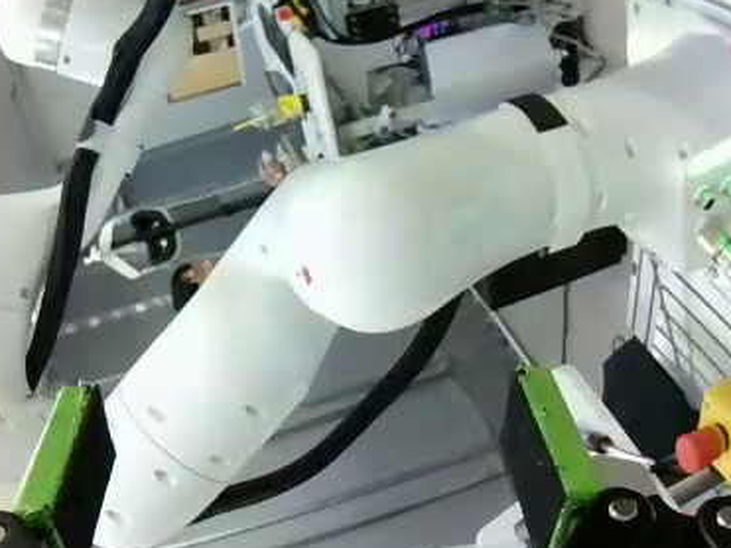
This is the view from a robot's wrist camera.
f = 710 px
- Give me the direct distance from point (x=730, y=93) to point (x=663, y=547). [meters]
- 0.474 meters
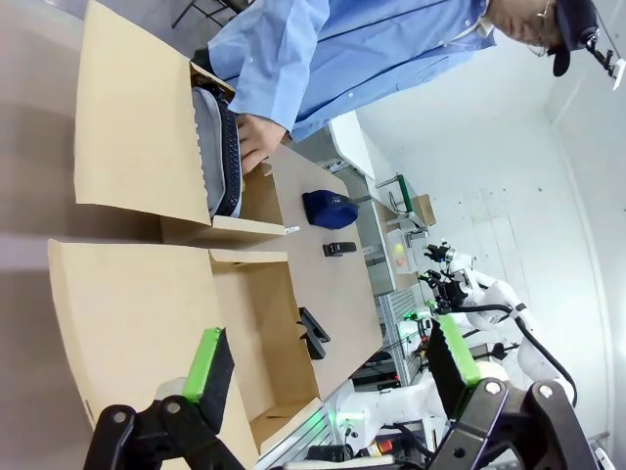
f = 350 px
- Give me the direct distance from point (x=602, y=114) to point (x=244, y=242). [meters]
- 3.194 meters
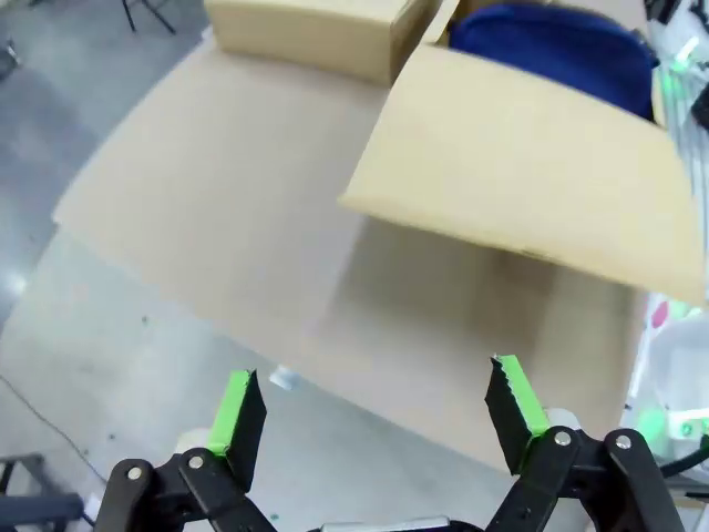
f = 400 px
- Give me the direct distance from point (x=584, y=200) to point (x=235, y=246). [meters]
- 0.276 meters
